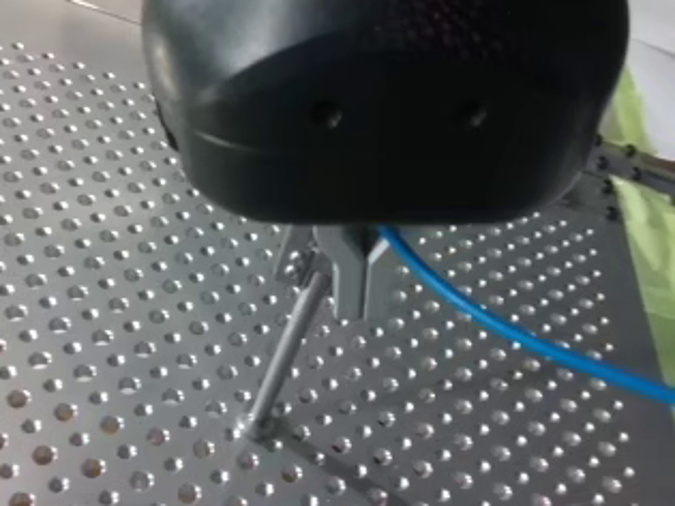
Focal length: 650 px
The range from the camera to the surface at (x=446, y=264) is 398 mm.
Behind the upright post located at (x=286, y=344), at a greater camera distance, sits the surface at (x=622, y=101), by 352 mm.
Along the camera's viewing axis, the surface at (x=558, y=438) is 338 mm out.
